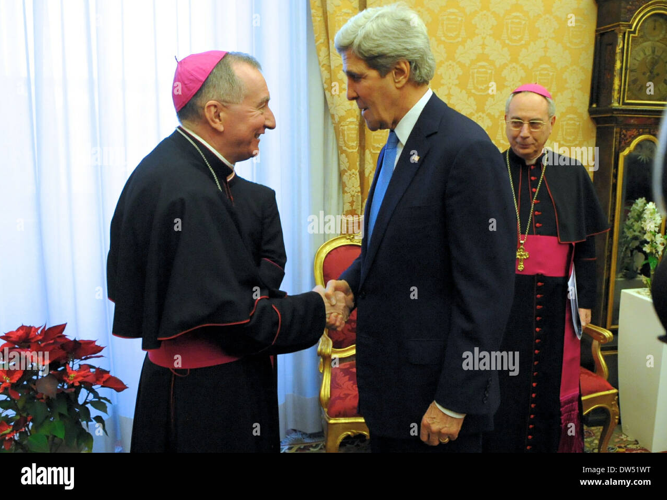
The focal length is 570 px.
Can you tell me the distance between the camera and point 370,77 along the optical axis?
72.4 inches

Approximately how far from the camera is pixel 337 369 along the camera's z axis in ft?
11.4

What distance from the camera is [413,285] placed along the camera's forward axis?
1796 millimetres

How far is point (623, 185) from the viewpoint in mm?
3999

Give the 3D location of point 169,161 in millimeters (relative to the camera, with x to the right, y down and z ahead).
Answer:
(-529, -287, 1858)

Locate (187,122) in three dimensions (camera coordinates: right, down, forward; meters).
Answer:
(-0.51, -0.44, 2.00)

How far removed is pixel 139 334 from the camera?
1.91 m

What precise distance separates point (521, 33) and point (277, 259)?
2.61 metres

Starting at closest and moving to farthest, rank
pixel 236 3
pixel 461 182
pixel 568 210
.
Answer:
pixel 461 182 < pixel 568 210 < pixel 236 3

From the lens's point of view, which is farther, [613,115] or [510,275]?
[613,115]

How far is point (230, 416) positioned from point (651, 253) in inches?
122

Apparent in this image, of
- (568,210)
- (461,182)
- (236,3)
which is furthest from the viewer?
(236,3)

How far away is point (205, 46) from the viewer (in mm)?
3558

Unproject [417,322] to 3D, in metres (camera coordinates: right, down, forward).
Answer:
(0.26, 0.23, 1.80)

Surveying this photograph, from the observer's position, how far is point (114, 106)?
344 cm

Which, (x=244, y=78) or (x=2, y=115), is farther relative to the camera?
(x=2, y=115)

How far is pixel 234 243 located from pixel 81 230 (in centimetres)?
204

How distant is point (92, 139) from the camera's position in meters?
3.44

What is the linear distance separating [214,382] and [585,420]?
3170 millimetres

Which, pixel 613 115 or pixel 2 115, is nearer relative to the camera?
pixel 2 115

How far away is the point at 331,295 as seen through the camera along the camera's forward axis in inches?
90.8

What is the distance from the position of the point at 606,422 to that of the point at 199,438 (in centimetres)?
257

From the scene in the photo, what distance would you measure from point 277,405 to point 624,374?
9.23ft
